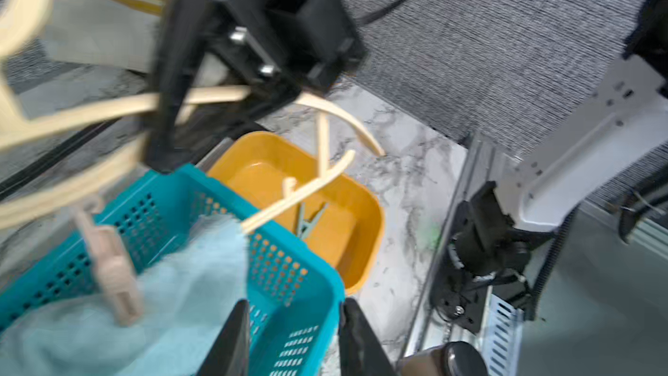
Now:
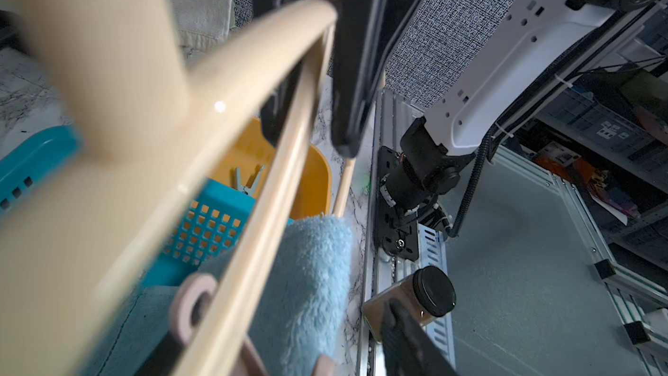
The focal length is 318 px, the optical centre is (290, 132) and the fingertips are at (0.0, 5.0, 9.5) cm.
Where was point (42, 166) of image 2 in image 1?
[159, 186]
